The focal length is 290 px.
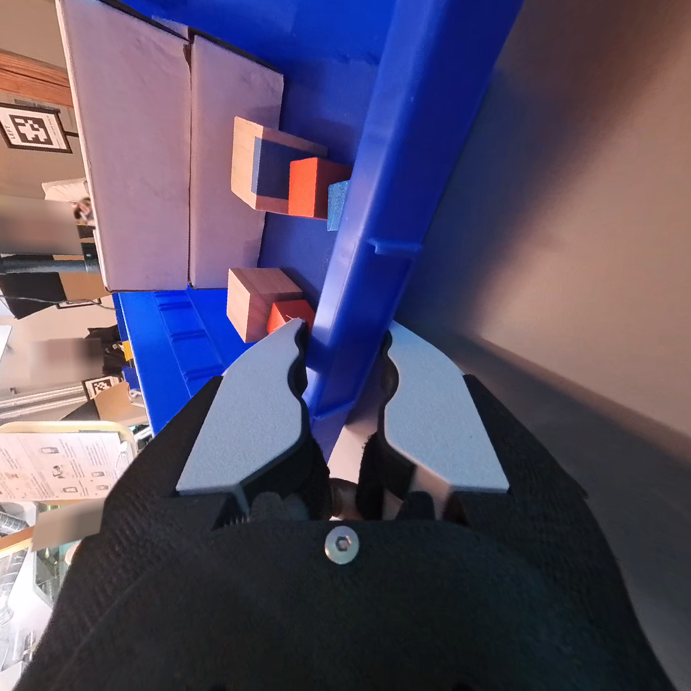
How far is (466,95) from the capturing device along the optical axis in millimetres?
74

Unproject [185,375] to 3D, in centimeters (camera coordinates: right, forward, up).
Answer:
(-11.3, 20.4, -2.1)

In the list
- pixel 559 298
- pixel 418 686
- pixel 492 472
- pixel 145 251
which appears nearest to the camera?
pixel 418 686

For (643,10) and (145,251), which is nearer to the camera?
(643,10)

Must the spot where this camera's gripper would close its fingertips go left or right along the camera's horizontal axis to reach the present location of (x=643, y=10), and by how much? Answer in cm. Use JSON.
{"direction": "right", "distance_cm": 7.2}

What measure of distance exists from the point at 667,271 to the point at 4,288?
6.534 feet

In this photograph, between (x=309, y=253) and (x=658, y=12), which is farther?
(x=309, y=253)

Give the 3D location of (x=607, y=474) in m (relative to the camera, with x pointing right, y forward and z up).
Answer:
(0.080, 0.089, -0.039)

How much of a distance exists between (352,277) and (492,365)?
0.064m

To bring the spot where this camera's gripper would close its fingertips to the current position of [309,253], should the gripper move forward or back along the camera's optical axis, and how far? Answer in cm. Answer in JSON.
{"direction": "forward", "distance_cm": 4.6}

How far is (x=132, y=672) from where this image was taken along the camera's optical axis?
0.123 ft

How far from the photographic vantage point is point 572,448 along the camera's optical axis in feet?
0.311

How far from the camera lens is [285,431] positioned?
75 millimetres

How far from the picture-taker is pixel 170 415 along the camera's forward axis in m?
0.185

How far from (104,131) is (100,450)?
773 millimetres

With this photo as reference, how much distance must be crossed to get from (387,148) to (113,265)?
0.210 meters

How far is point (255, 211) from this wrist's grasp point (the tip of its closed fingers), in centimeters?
14.0

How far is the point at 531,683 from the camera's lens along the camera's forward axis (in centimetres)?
3.6

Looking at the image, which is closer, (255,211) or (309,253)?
(309,253)

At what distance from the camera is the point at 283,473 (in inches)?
2.69

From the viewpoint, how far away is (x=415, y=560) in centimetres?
4.7

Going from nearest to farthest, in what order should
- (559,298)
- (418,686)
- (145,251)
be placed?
1. (418,686)
2. (559,298)
3. (145,251)

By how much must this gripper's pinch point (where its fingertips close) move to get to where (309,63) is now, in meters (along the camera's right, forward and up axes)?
(-0.019, 0.013, 0.143)

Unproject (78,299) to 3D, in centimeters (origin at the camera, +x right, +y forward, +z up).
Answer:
(-143.0, 155.3, 24.8)

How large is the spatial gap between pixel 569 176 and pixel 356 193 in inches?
2.48

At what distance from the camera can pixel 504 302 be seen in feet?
0.343
